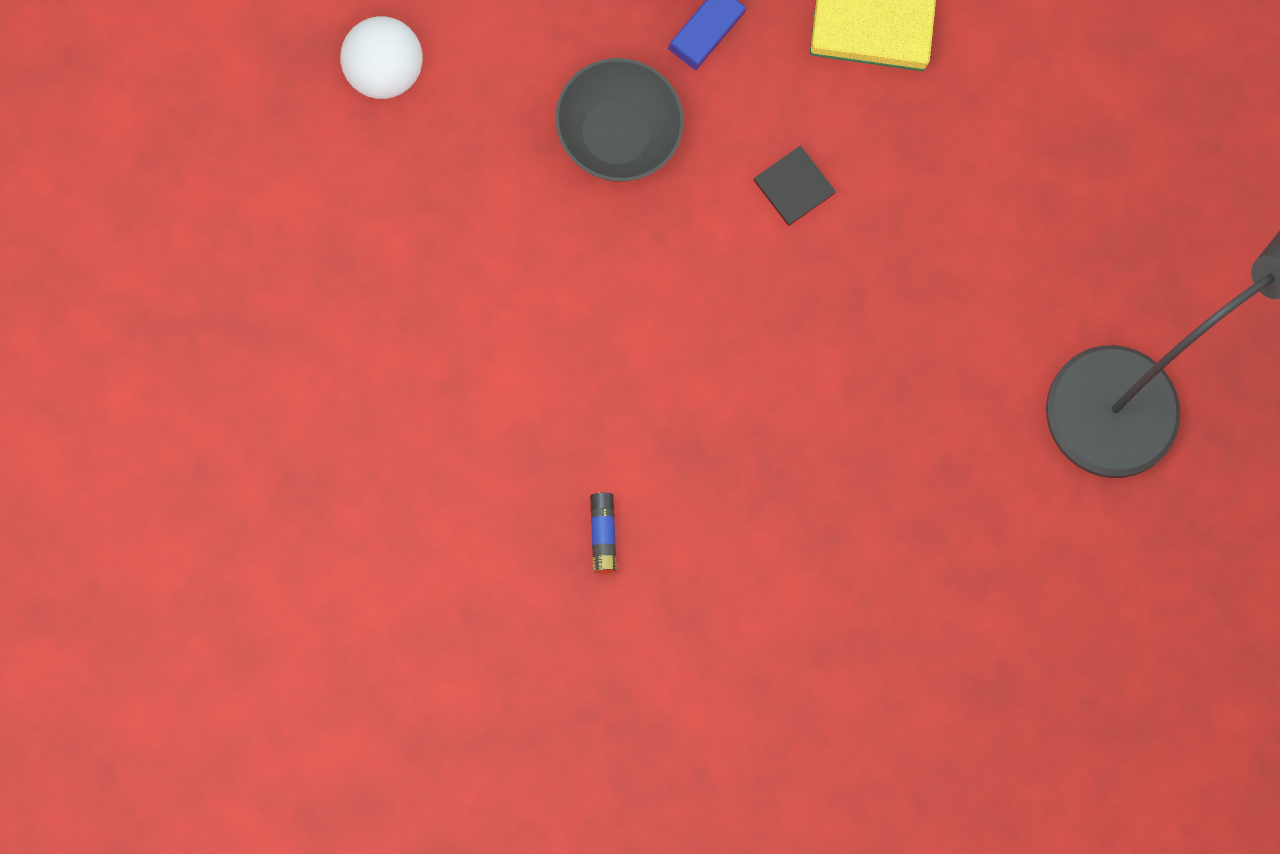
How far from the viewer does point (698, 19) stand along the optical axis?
10.868 feet

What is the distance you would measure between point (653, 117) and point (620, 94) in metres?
0.037

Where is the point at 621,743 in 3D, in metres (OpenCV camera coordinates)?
(-0.016, 0.280, 3.174)

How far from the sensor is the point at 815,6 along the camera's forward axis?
334.2 cm

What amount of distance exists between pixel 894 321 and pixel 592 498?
0.329m

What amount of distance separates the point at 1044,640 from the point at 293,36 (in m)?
0.880

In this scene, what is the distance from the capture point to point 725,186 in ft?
10.824

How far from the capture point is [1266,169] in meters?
3.352

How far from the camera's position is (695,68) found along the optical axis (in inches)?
130.53

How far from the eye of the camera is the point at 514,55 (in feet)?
10.856

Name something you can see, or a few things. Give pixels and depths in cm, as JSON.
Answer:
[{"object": "ball", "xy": [381, 57], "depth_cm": 322.0}, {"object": "battery", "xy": [603, 533], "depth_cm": 319.3}]

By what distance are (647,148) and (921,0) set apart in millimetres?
293

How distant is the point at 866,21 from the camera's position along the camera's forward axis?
130.76 inches

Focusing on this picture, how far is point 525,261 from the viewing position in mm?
3265

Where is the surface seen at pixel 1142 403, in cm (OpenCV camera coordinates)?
(45.8, -2.1, 327.1)
